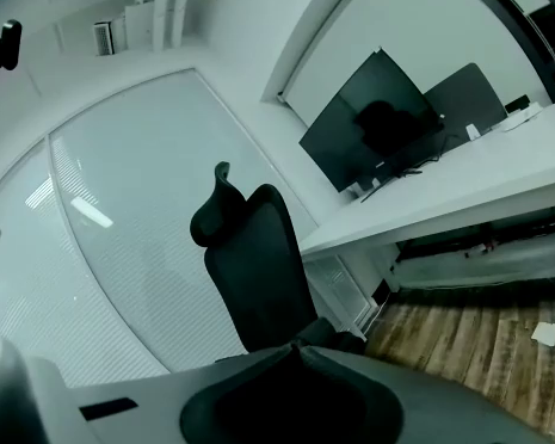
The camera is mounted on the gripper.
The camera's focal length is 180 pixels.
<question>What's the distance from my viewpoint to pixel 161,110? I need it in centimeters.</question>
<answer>108.7 cm</answer>
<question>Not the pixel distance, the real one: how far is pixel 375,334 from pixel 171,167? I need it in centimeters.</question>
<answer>163.1 cm</answer>
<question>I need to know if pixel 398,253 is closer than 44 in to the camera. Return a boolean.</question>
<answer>False</answer>
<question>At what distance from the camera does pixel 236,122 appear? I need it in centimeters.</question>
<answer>125.6 cm</answer>
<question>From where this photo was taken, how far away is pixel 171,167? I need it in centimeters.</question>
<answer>99.2 cm</answer>
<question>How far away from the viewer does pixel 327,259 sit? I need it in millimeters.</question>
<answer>1134 mm</answer>
